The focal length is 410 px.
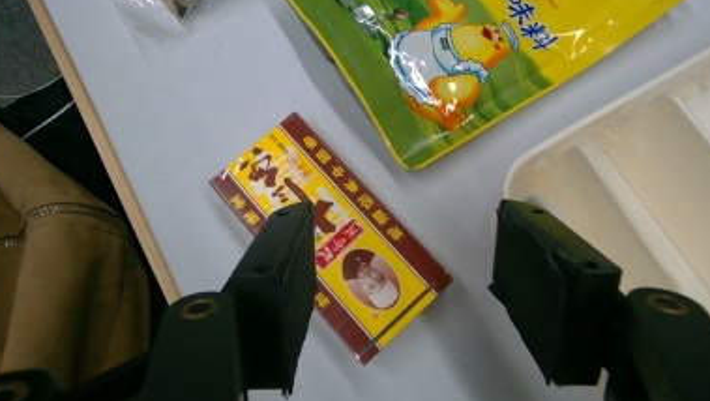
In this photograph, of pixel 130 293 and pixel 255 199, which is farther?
pixel 130 293

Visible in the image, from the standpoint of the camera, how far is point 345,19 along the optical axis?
8.92 inches

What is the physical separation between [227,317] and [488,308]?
0.175 meters

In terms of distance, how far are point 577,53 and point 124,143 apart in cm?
27.2

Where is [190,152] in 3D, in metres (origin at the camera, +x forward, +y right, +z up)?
(0.242, -0.096, 0.028)

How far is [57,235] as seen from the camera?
258 millimetres

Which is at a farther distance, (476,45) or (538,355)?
(476,45)

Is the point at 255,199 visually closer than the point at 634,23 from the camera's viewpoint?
Yes

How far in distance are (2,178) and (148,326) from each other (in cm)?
13.7

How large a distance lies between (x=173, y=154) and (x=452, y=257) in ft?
0.561

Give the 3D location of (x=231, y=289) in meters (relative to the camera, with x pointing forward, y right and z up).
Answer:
(0.072, -0.022, -0.016)

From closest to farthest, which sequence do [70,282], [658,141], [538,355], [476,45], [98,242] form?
1. [538,355]
2. [658,141]
3. [476,45]
4. [70,282]
5. [98,242]

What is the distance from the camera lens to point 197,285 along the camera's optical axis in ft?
0.734

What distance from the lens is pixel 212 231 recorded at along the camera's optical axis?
230 millimetres

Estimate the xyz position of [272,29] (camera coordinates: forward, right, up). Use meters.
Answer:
(0.258, -0.052, 0.108)

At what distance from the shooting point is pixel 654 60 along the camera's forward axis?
23.7 cm

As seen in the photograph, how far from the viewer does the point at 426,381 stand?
204 mm

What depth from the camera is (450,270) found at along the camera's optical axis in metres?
0.216

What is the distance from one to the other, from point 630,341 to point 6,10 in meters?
1.490

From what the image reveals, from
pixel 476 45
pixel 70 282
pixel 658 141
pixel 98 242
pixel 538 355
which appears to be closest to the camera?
pixel 538 355

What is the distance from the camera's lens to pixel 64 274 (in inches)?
9.85

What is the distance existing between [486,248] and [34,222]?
0.277 m

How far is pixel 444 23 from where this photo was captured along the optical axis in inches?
8.93
